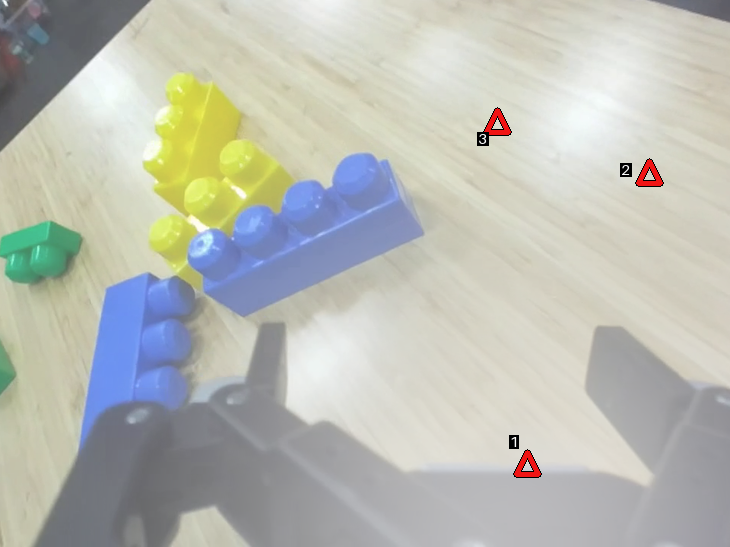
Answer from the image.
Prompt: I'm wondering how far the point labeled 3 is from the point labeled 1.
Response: ~19.5 centimetres

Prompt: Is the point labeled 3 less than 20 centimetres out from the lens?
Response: No

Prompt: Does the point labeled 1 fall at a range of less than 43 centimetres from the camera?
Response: Yes

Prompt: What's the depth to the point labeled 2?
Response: ~27.6 centimetres

